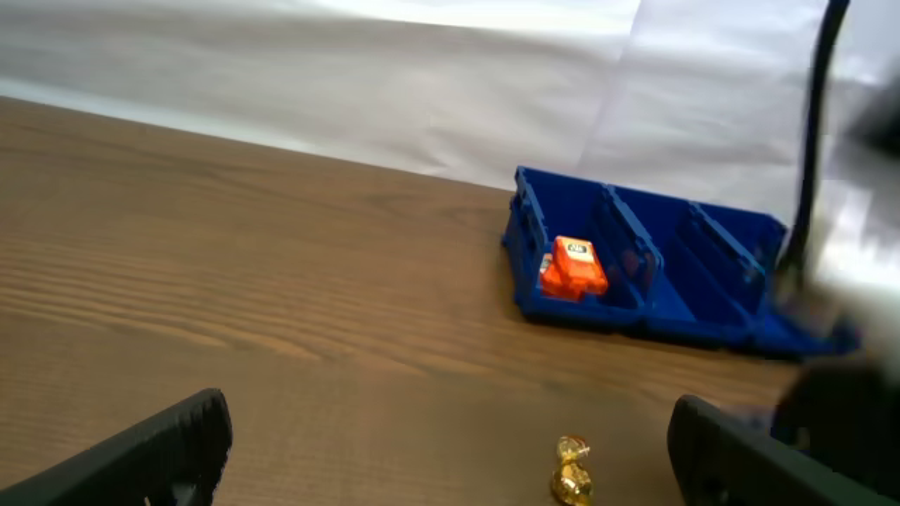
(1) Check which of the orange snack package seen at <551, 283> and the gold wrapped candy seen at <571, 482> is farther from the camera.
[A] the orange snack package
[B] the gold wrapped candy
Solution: A
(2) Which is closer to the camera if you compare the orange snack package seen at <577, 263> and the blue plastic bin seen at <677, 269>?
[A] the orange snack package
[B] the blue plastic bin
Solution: A
